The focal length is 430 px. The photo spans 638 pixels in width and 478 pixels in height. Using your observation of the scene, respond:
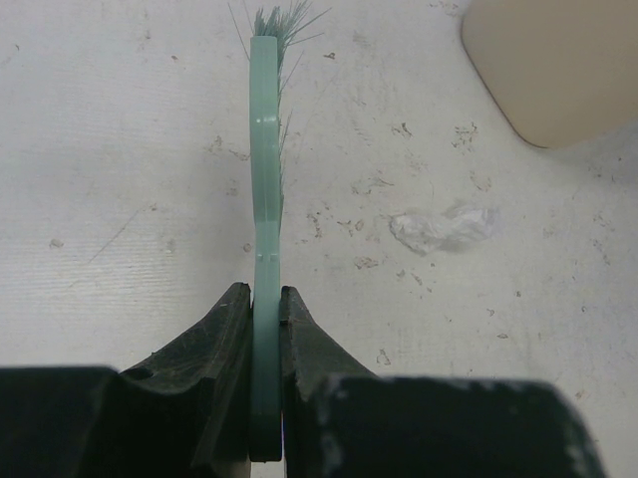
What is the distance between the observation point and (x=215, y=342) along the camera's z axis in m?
0.089

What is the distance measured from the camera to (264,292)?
12.3cm

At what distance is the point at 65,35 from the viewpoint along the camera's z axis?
1.042 ft

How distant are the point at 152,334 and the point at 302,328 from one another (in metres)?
0.235

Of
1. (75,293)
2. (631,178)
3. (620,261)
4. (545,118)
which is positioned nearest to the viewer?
(75,293)

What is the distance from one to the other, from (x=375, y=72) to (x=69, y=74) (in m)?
0.264

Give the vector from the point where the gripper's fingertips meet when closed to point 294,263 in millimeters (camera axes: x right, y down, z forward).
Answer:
(-2, 1, 198)

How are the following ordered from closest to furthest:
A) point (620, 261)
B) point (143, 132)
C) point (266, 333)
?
point (266, 333) → point (143, 132) → point (620, 261)

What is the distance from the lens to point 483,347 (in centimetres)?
39.3

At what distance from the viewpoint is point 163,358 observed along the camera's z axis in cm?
8.0

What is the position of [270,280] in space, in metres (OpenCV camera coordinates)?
(-0.014, 0.012, 0.127)

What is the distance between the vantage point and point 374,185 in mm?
388

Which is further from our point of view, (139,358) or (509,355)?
(509,355)

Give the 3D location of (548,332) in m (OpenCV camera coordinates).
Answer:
(0.215, 0.088, 0.422)

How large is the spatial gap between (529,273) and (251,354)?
388 mm

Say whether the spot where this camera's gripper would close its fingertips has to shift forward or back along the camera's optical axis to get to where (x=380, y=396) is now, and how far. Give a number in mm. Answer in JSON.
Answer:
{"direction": "back", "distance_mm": 116}

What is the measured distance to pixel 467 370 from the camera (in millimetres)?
382

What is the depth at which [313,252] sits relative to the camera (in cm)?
35.4

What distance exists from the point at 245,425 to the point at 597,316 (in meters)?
0.459

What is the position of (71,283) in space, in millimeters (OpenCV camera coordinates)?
(-173, 31, 286)

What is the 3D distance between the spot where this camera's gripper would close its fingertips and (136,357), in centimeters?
19.2

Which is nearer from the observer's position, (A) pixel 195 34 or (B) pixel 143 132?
(B) pixel 143 132

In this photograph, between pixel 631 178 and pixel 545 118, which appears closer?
pixel 545 118

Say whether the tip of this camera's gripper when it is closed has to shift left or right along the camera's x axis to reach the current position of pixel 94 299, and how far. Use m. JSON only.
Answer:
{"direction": "left", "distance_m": 0.140}

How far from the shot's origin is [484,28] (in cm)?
42.4

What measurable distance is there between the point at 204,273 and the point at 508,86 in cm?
33.6

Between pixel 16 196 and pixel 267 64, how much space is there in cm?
24.7
